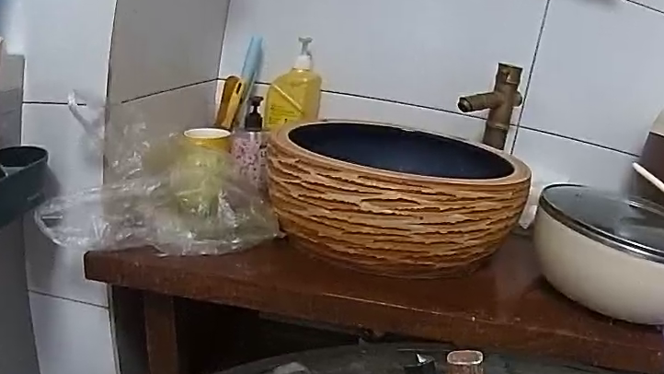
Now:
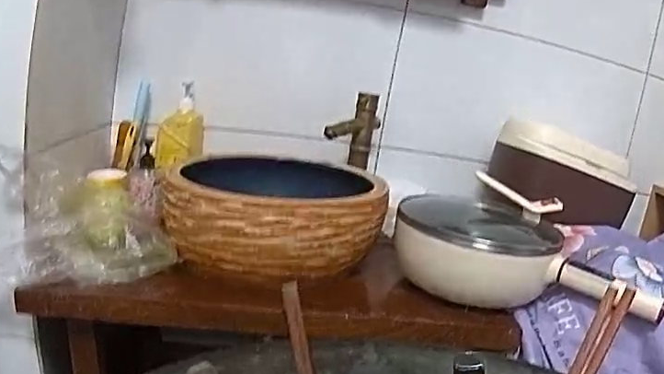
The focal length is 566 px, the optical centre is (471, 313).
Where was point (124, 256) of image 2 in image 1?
[216, 225]
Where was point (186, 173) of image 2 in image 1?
[295, 137]
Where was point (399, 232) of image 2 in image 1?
[540, 225]
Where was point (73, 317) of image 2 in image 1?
[149, 289]
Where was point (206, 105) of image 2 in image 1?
[324, 65]
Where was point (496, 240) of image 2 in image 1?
[650, 245]
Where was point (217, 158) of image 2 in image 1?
[333, 124]
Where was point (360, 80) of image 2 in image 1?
[500, 51]
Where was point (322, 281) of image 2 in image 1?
[447, 273]
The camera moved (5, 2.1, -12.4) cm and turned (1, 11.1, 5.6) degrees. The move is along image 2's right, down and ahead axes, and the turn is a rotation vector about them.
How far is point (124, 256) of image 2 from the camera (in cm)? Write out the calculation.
Same point in image 1: (216, 225)
Lens distortion: too large to triangulate
Estimated depth ≈ 73.8 cm
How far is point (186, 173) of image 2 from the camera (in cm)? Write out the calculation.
Same point in image 1: (295, 137)
Lens distortion: too large to triangulate
Estimated depth ≈ 86.0 cm
